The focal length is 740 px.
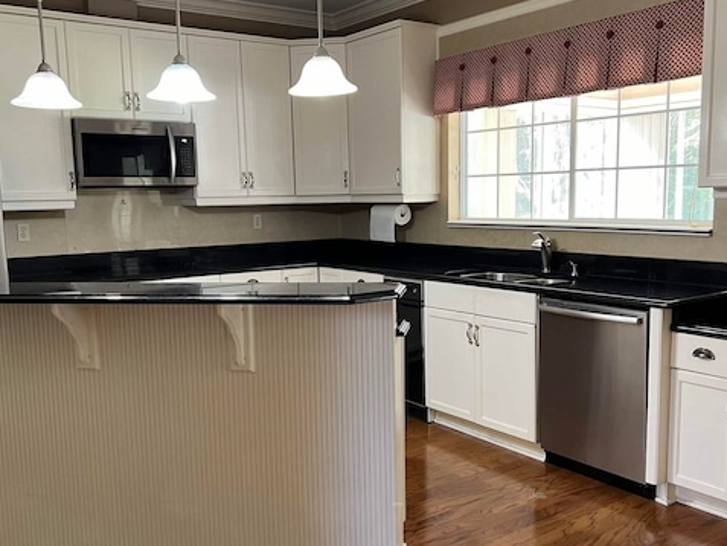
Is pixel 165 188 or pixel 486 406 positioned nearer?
pixel 486 406

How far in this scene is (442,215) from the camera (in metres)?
4.79

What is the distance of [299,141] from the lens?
506 cm

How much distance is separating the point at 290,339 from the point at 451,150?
2.57 meters

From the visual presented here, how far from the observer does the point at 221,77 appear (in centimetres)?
473

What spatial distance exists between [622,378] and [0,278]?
3046mm

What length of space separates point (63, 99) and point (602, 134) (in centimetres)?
264

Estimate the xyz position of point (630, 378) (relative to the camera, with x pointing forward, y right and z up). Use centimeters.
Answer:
(309, 112, -45)

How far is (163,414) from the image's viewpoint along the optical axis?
2597 millimetres

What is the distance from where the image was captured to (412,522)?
2975 millimetres

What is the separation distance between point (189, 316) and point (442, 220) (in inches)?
101

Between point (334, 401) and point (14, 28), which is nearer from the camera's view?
point (334, 401)

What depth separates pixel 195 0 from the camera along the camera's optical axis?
15.9ft

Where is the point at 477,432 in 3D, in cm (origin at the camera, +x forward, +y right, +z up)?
(401, 63, -87)

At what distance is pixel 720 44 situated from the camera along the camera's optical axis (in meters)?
2.94

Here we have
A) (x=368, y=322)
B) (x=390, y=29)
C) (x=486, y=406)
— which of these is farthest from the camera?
(x=390, y=29)

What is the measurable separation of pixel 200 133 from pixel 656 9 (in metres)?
2.71

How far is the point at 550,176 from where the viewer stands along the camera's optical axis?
418cm

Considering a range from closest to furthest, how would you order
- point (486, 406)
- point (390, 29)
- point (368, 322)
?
point (368, 322) → point (486, 406) → point (390, 29)

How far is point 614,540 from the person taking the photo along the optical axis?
2793 millimetres

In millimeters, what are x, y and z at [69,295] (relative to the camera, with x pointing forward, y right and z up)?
(2434, -973, -73)

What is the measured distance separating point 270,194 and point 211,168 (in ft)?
1.49

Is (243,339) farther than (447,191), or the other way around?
(447,191)
